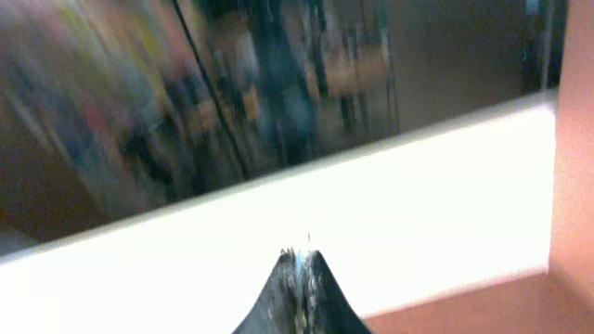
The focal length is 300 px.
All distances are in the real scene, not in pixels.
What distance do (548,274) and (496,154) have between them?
364 millimetres

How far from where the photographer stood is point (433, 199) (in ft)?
2.027

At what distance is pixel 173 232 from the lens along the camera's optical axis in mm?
609

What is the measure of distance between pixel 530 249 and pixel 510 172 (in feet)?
0.744

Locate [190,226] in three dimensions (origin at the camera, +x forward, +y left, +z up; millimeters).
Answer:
(605, 208, -123)

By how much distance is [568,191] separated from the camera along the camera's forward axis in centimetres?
56.9

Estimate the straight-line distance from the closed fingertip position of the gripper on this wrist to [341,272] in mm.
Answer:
632

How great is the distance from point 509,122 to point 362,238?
1.188ft

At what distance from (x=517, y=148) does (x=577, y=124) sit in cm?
9.6

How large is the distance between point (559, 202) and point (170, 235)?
789 mm

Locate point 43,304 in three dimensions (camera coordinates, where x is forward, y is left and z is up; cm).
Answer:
(66.9, 56.2, -31.2)

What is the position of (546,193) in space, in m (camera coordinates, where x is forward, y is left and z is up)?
(0.628, -0.531, -0.059)

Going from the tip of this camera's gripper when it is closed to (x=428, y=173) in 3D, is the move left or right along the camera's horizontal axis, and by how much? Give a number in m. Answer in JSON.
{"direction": "right", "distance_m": 0.265}

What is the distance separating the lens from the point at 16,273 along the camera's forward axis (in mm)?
629

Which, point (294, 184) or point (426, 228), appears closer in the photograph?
point (294, 184)

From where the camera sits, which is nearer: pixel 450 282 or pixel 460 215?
pixel 460 215

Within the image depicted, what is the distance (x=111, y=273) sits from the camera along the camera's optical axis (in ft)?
2.107

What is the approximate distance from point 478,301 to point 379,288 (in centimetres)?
23.0

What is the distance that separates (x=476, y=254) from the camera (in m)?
0.686

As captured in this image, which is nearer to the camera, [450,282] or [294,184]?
[294,184]

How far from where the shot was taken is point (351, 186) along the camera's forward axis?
1.939 feet

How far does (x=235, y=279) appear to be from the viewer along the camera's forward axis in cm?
67.0

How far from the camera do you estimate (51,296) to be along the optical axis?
660mm

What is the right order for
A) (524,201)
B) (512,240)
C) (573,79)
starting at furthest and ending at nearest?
(512,240) > (524,201) > (573,79)

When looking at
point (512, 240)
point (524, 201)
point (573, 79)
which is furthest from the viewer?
point (512, 240)

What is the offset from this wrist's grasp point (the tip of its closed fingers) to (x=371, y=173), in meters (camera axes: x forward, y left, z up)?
(0.489, -0.150, 0.019)

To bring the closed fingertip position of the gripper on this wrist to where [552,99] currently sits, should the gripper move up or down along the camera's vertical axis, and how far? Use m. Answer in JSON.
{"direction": "up", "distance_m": 0.153}
